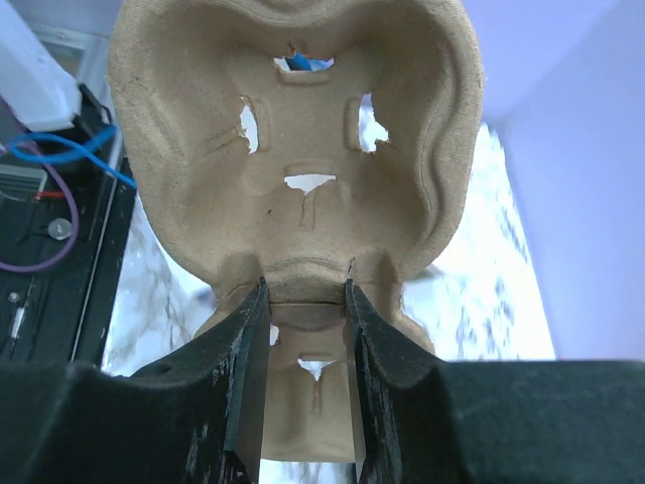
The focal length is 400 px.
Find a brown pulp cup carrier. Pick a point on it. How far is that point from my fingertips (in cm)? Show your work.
Where the fingertips would meet: pixel (309, 296), depth ≈ 14.9 cm
Brown pulp cup carrier: pixel (188, 59), depth ≈ 12.0 cm
Forward = object depth − fingertip depth = 12.0 − 14.9 = -2.9 cm
Right of the fingertips ≈ -3.6 cm
Down from the fingertips ≈ -7.6 cm
Total distance = √(forward² + right² + down²) = √((-2.9)² + (-3.6)² + (-7.6)²) = 8.9 cm
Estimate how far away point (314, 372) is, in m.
0.204
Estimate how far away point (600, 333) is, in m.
0.624
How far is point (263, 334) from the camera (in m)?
0.117
